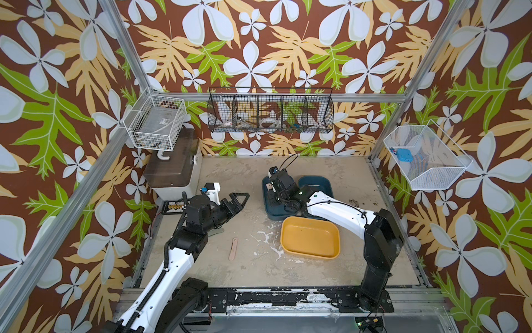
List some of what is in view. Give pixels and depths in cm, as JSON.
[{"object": "yellow storage box", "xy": [317, 238], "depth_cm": 89.9}]
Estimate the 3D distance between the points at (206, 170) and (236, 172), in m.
0.175
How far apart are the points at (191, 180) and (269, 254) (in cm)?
49.3
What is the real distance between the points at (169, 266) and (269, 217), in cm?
54.5
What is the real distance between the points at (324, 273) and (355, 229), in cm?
40.3
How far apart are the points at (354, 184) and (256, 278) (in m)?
0.692
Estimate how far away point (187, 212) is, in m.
0.554
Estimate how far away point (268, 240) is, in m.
0.904
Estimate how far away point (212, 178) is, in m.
1.132
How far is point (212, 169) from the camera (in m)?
1.166
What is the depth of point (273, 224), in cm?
95.4
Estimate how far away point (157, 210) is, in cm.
105.0
